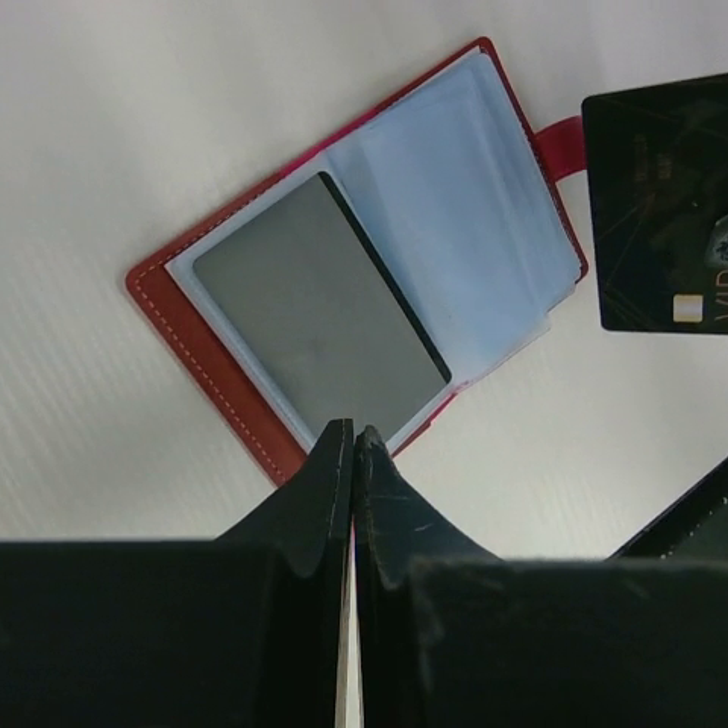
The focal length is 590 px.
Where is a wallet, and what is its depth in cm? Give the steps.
Location: (392, 264)
Edge pixels: (314, 145), (472, 381)
Span in pixels = √((472 − 314)² + (381 − 145)²) = 284 px
Real span ≈ 9.9 cm
Distance from the camera = focal length × real span ÷ span in pixels = 590 × 9.9 ÷ 284 = 20.6 cm
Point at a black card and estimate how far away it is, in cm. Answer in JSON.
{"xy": [681, 152], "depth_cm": 16.6}
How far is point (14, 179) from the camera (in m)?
0.155
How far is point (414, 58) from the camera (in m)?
0.206
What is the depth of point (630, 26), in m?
0.252
